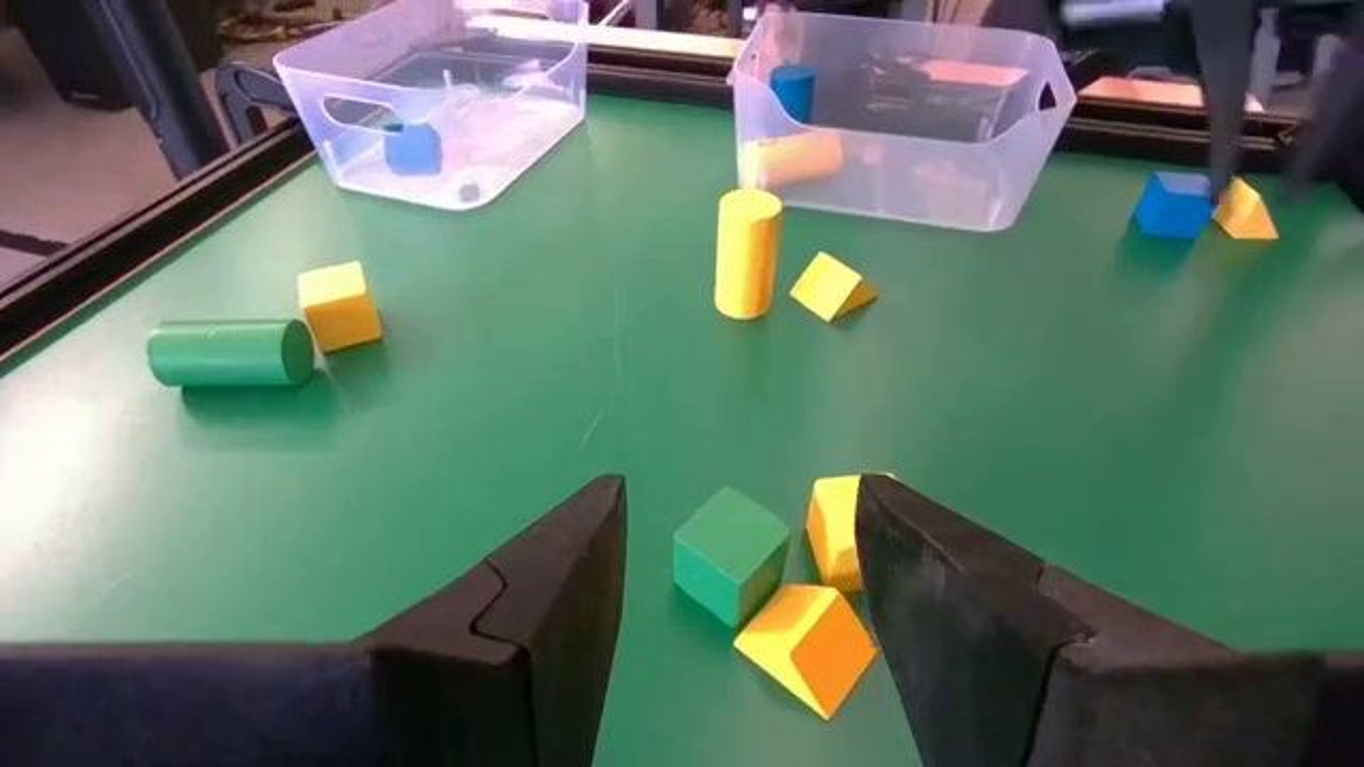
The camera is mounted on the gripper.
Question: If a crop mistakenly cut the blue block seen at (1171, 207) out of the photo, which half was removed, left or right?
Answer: right

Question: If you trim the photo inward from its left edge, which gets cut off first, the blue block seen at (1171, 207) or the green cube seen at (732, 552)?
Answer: the green cube

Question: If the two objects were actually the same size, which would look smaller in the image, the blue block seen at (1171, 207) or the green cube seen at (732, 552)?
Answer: the blue block

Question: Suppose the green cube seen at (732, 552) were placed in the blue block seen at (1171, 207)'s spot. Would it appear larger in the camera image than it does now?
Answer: no

